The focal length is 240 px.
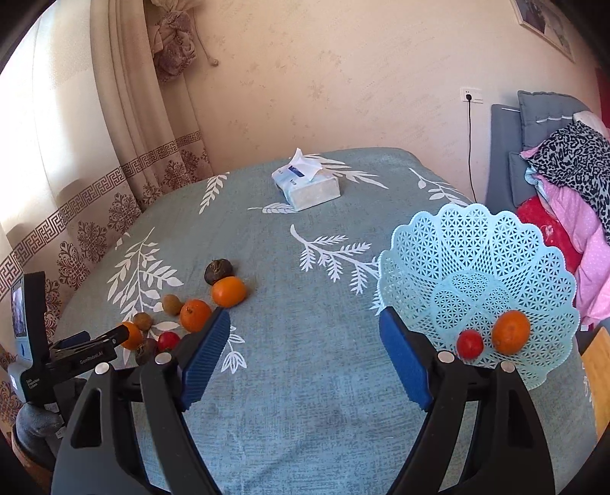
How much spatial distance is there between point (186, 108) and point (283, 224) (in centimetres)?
100.9

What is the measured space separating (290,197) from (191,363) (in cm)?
34.3

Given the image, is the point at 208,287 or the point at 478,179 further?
the point at 478,179

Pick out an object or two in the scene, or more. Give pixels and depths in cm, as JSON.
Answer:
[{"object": "basket red fruit", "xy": [470, 344], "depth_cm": 14.5}, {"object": "wall socket", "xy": [474, 94], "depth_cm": 85.0}]

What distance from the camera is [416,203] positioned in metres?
0.352

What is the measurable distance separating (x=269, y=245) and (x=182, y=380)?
0.943 ft

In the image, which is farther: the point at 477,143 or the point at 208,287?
the point at 477,143

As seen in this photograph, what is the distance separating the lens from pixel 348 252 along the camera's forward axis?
301mm

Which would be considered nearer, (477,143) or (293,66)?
(293,66)

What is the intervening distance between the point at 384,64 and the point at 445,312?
1207 mm

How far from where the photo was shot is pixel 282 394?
0.172m

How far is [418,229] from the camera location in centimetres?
23.6

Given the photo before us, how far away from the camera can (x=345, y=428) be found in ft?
0.451

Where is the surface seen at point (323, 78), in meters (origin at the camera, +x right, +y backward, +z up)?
(0.100, -0.908, 0.826)

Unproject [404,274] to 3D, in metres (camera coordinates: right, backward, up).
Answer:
(0.102, -0.220, -0.025)

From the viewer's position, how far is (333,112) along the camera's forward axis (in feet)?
3.308

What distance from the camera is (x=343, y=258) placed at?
29.4 centimetres

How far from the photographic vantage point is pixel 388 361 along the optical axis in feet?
0.582
